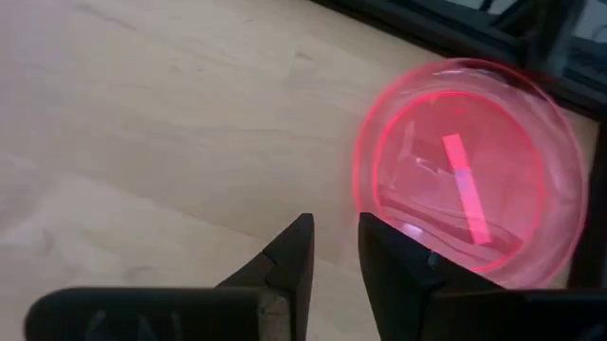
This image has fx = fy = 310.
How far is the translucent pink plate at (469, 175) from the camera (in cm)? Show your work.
Physical span ≈ 15.5 cm
Opposite edges: (370, 109), (584, 216)
Span in pixels = √((584 - 370)² + (216 - 109)²) = 239 px
Depth = focal length · physical span / span in pixels = 310 · 15.5 / 239 = 20.1 cm
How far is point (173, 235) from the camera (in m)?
0.181
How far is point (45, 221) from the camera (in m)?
0.174
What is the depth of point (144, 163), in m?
0.183
